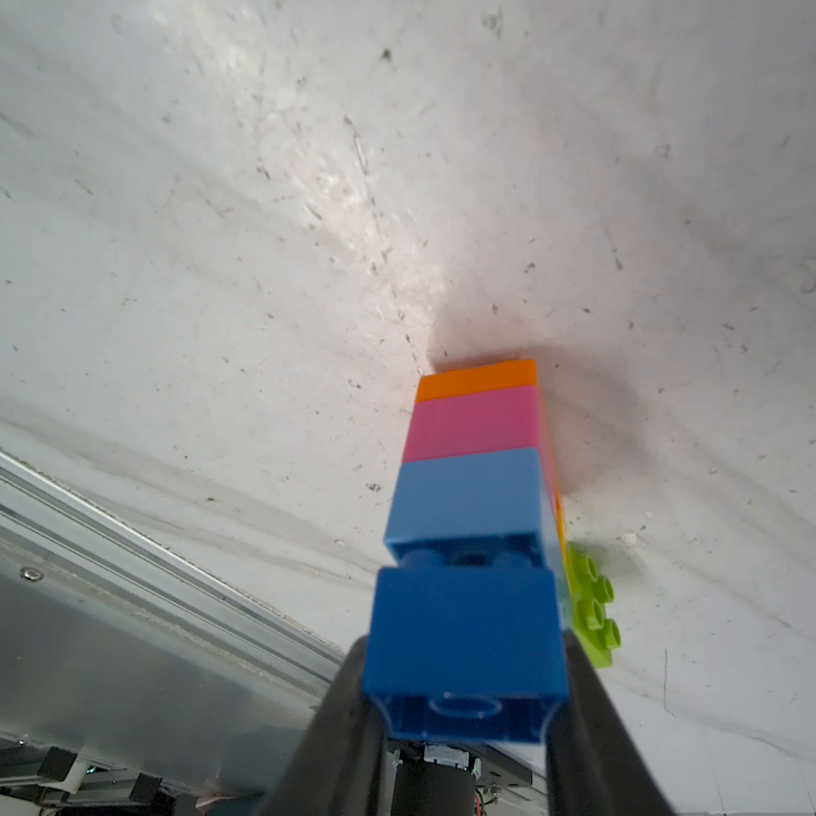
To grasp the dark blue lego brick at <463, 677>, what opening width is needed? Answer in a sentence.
It measures about 3.0 centimeters.
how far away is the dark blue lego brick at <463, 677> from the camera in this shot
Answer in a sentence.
It's roughly 7.0 centimeters from the lens.
